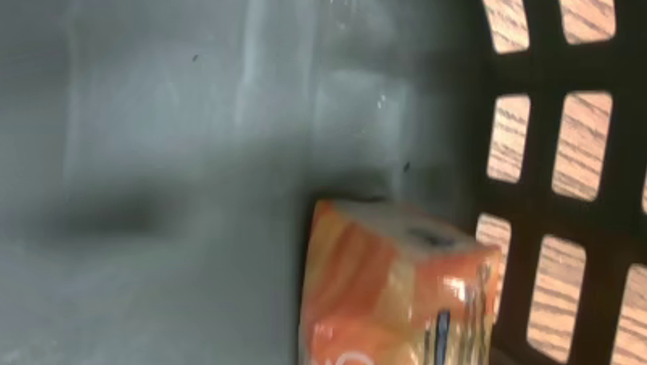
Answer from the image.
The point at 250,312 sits 14.1 centimeters from the camera.
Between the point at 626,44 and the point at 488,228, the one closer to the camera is the point at 626,44.
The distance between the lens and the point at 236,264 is 13.8 centimeters.
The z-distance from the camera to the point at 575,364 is 10.3 centimeters.
